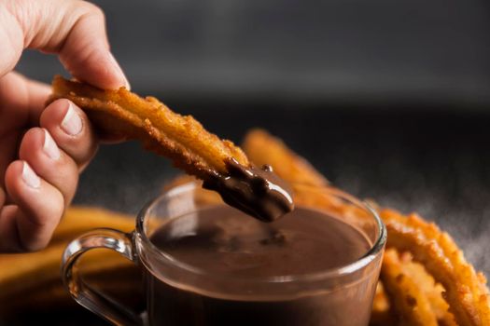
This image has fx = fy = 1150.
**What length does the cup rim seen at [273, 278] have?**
I'd guess 0.083 metres.

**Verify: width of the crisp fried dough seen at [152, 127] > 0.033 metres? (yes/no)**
No.

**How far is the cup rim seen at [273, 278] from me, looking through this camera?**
Somewhere near 0.371 metres.

